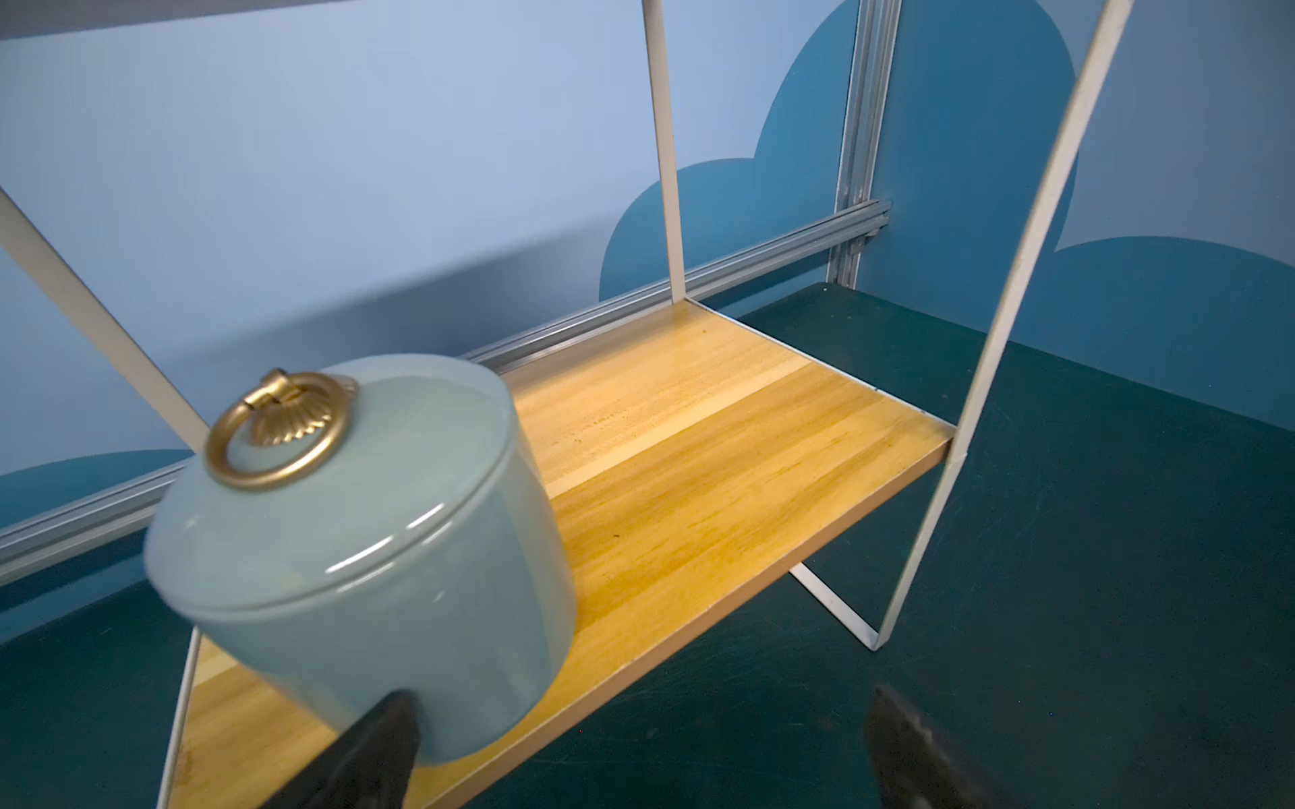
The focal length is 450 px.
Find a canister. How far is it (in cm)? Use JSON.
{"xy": [365, 541], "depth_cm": 7.3}
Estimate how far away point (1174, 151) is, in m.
0.40
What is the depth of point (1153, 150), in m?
0.41
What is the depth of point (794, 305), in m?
0.61
